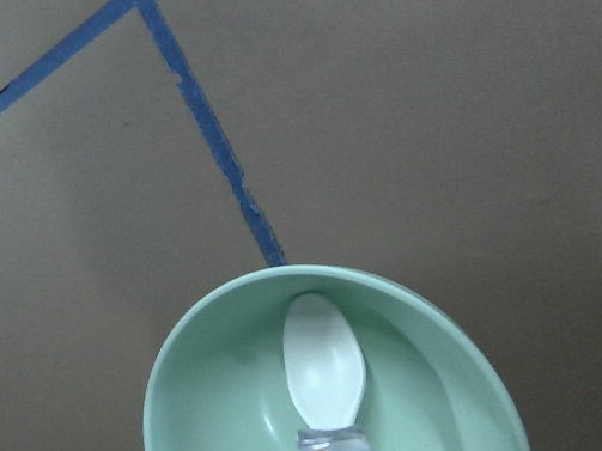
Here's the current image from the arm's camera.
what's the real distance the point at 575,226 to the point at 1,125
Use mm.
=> 276 mm
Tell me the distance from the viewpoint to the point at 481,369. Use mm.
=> 180 mm
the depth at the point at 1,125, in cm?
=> 28.6 cm
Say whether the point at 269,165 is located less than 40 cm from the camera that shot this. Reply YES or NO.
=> YES
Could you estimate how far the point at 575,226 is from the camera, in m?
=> 0.208 m
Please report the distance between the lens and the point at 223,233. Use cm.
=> 25.4 cm
